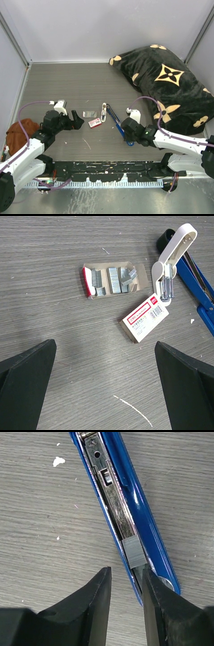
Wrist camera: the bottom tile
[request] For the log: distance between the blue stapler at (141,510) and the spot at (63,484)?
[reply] About 6.8 centimeters
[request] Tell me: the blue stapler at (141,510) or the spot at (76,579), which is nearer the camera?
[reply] The blue stapler at (141,510)
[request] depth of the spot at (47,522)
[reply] About 19.7 centimeters
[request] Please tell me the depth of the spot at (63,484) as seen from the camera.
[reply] About 18.6 centimeters
